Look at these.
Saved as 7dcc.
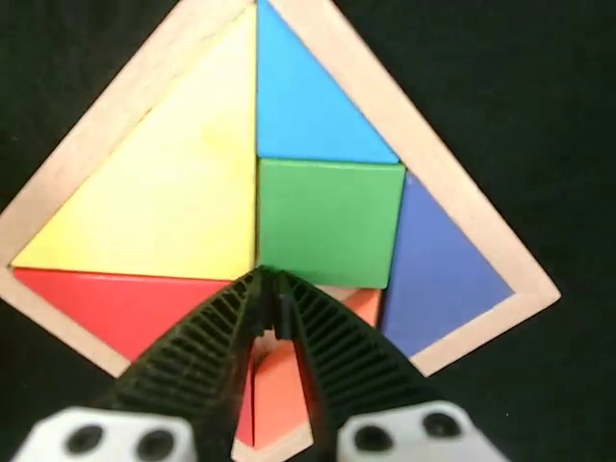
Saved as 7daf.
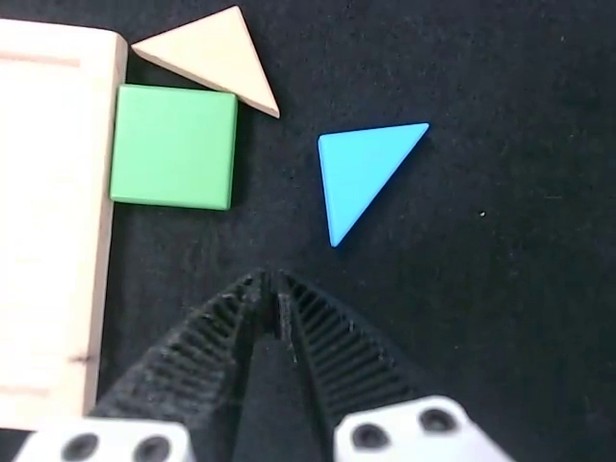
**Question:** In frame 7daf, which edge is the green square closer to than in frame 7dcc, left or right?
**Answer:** left

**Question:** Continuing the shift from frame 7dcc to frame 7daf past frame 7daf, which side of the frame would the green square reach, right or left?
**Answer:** left

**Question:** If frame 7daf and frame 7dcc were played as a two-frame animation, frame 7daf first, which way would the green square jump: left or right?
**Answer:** right

